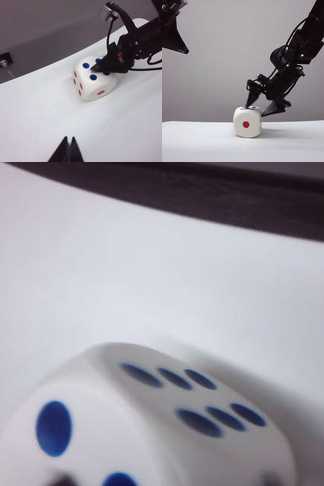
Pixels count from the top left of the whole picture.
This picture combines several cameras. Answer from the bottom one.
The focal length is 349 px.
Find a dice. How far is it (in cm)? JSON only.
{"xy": [140, 443], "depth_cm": 8.8}
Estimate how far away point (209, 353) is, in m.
0.184
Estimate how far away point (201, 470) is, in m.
0.087
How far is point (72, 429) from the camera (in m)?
0.099
